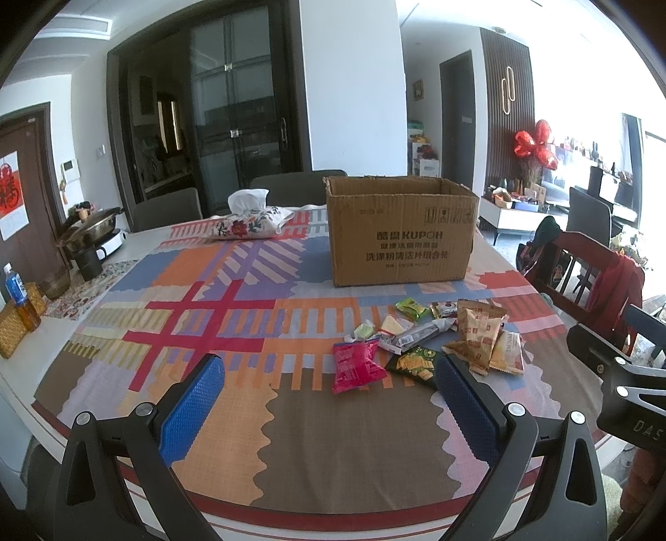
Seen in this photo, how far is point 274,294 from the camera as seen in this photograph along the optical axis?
0.406m

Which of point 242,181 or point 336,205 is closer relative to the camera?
point 336,205

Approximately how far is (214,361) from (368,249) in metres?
0.301

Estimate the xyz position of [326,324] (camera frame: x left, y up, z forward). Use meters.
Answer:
(0.005, -0.056, 0.339)

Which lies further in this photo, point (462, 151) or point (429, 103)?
point (429, 103)

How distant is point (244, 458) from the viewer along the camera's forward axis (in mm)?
187

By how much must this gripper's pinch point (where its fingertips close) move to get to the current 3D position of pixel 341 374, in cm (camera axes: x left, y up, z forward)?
(-1.2, -5.7, 11.5)

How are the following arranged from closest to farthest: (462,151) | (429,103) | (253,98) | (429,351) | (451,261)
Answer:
(429,351) → (451,261) → (253,98) → (462,151) → (429,103)

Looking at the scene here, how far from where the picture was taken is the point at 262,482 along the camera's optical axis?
168 millimetres

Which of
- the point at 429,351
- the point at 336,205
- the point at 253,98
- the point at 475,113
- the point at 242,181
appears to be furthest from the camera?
the point at 475,113

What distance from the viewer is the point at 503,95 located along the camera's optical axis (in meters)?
1.520

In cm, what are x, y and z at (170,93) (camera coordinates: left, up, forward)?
(231.6, 275.8, 239.8)

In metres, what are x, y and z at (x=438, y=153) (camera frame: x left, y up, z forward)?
(-1.572, 1.865, 3.119)

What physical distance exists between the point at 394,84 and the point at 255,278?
144.2cm

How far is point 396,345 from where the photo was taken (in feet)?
0.883

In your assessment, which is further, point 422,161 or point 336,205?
point 422,161

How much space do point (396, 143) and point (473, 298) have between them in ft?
4.354

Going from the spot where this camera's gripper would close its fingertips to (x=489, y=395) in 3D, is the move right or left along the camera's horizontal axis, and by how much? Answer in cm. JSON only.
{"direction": "right", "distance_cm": 5.5}

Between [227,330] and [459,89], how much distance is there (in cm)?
349.0

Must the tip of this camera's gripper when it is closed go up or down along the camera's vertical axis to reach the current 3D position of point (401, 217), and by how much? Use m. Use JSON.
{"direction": "up", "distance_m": 0.126}

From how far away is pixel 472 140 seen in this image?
2.241 meters

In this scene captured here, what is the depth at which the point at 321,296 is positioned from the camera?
0.393 meters

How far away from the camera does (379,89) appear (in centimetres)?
116.1

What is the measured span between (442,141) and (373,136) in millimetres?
2310

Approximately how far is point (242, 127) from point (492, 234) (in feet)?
7.966

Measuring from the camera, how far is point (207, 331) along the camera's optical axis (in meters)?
0.337

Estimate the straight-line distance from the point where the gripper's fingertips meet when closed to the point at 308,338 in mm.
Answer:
195
